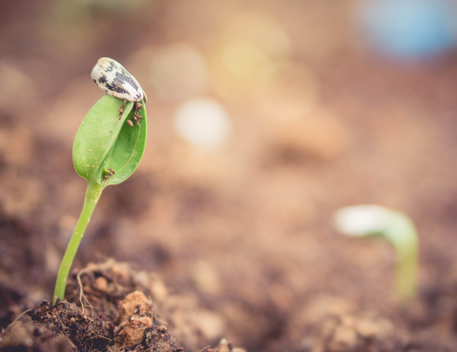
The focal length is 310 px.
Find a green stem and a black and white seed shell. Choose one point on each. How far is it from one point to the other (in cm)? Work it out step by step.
Green stem: at (76, 238), depth ≈ 6.6 cm
Black and white seed shell: at (117, 80), depth ≈ 5.9 cm
Gap across the image ≈ 3.4 cm
Depth gap = 6.6 - 5.9 = 0.7 cm
Total distance = √(gap across the image² + depth gap²) = √(3.4² + 0.7²) = 3.5 cm
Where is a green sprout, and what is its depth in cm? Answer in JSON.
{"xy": [105, 151], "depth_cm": 6.3}
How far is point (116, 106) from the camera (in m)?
0.063
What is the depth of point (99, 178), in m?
0.063
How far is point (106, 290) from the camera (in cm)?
7.7
